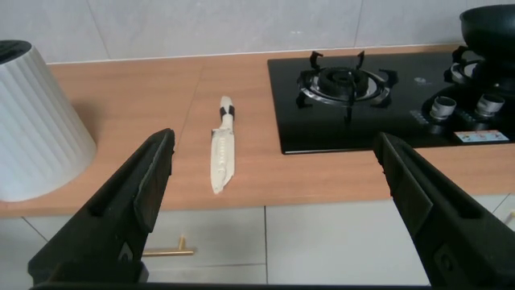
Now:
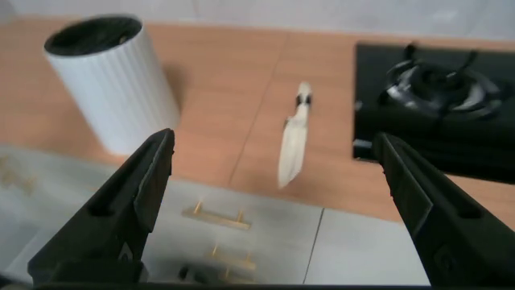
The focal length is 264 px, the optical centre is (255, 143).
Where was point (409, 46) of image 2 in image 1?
[313, 53]
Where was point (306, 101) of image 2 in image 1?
[229, 112]
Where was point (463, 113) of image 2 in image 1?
[365, 101]
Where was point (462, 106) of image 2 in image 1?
[364, 96]
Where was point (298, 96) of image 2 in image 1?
[221, 108]
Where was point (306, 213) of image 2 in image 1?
[251, 222]
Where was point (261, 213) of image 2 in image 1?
[205, 234]
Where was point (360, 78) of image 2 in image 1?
[275, 87]
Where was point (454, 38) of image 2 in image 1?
[346, 49]
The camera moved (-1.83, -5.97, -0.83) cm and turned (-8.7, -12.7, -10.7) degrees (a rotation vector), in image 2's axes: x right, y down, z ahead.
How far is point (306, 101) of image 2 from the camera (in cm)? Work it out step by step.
Same point in image 1: (229, 112)
Lens distortion: small
Without the rotation = (229, 112) rotated by (8.7, 12.7, 10.7) degrees = (298, 71)
Disparity in y = 71 - 101 = -30 px
Pixels from centre = 71 - 143 = -72 px
Depth = (focal length * move down - pixels from centre * move ahead) / disparity = (264 * (-5.97) - (-72) * (-0.83)) / (-30) = (-1576.08 - 59.76) / (-30) = -1635.84 / (-30) = 54.5 cm
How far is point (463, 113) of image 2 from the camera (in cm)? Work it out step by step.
Same point in image 1: (365, 101)
Lens distortion: small
Without the rotation = (365, 101) rotated by (8.7, 12.7, 10.7) degrees = (459, 81)
Disparity in y = 81 - 113 = -32 px
Pixels from centre = 81 - 143 = -62 px
Depth = (focal length * move down - pixels from centre * move ahead) / disparity = (264 * (-5.97) - (-62) * (-0.83)) / (-32) = (-1576.08 - 51.46) / (-32) = -1627.54 / (-32) = 50.9 cm
